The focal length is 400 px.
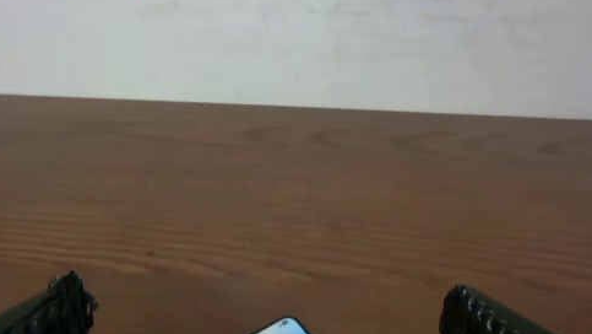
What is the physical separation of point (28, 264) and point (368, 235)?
0.965 feet

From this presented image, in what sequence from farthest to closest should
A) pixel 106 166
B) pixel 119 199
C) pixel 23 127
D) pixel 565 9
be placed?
pixel 565 9 → pixel 23 127 → pixel 106 166 → pixel 119 199

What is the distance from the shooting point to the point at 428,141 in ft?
1.811

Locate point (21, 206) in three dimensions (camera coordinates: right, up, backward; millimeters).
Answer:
(-270, -39, -369)

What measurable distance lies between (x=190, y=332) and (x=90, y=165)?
0.858 ft

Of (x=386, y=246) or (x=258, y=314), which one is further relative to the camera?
(x=386, y=246)

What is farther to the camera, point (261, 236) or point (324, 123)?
point (324, 123)

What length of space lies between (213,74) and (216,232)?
1.011 ft

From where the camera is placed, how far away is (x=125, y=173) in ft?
1.414

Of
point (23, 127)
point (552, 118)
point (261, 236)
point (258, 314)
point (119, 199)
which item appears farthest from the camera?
point (552, 118)

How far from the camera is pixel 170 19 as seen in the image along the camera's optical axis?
0.548 meters

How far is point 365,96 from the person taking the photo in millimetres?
622

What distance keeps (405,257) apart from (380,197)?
0.089m

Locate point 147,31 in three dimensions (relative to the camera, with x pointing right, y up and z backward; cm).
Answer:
(-21.3, 19.4, -55.4)

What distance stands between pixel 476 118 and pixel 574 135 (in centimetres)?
13.1

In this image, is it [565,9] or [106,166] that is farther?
[565,9]

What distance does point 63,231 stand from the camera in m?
0.346

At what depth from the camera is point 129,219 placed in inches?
14.44

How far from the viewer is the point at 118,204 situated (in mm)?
385

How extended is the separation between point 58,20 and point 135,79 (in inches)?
5.14

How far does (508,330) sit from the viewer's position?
7.9 centimetres

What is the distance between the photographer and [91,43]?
1.833 ft

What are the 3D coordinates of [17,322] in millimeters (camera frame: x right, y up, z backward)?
(-53, -30, -72)
